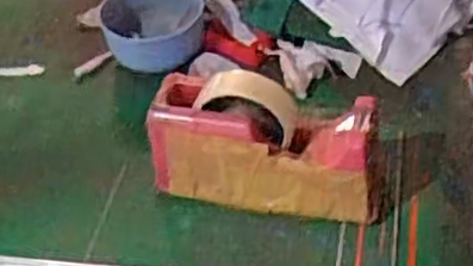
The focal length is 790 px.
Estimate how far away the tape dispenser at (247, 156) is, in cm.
69.9
